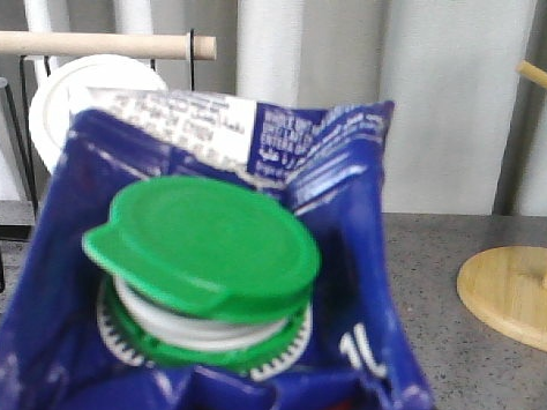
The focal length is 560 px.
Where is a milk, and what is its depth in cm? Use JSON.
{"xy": [211, 382], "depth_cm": 6.7}
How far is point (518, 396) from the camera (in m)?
0.325
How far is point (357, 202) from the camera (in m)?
0.082
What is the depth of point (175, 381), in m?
0.066
